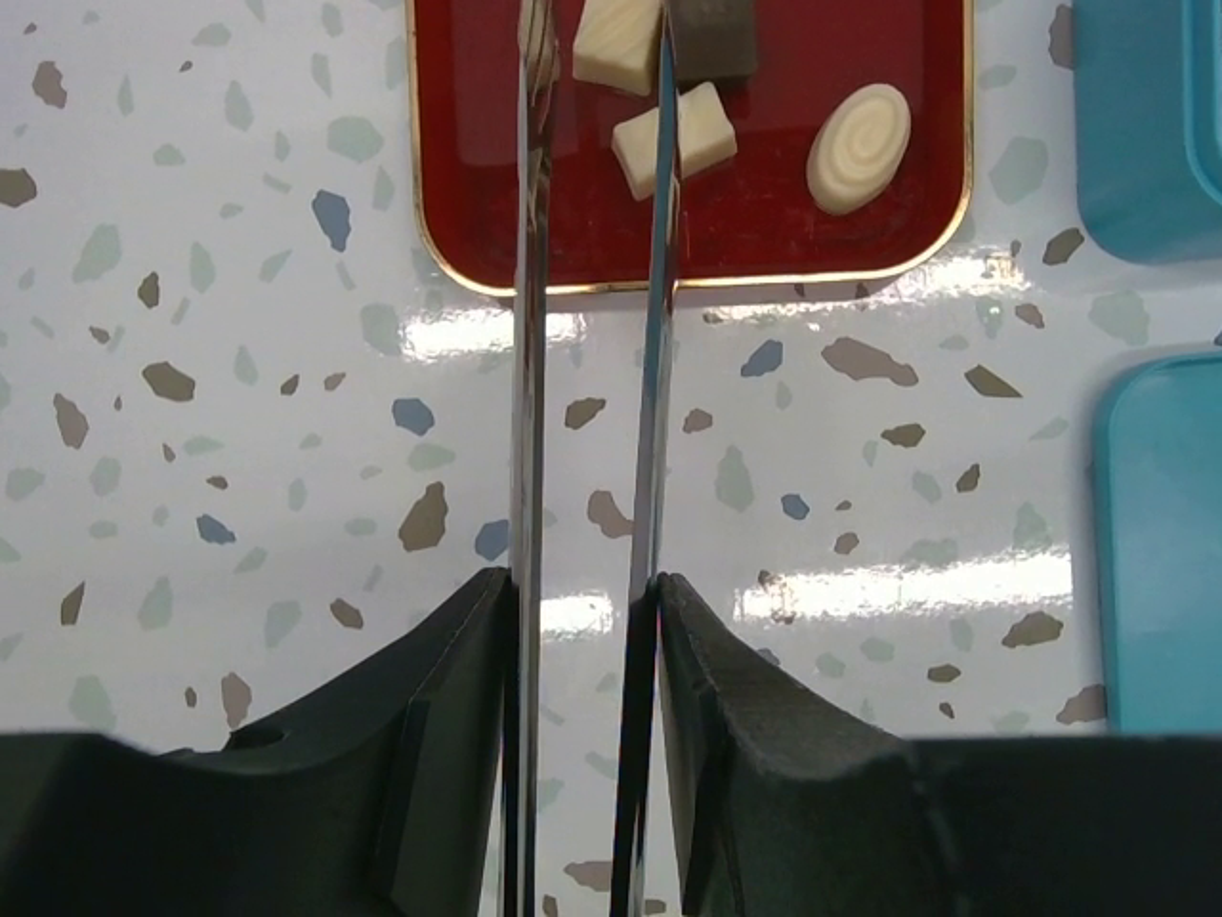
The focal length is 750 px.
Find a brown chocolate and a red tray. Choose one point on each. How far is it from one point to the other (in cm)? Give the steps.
Brown chocolate: at (715, 29), depth ≈ 21.8 cm
Red tray: at (753, 224), depth ≈ 23.8 cm
Gap in the image plane ≈ 5.3 cm
Depth gap = 23.8 − 21.8 = 2.0 cm
Distance = √(gap in the image plane² + depth gap²) = √(5.3² + 2.0²) = 5.7 cm
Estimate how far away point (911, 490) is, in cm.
24.1
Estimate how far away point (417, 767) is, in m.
0.073
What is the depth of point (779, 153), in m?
0.236
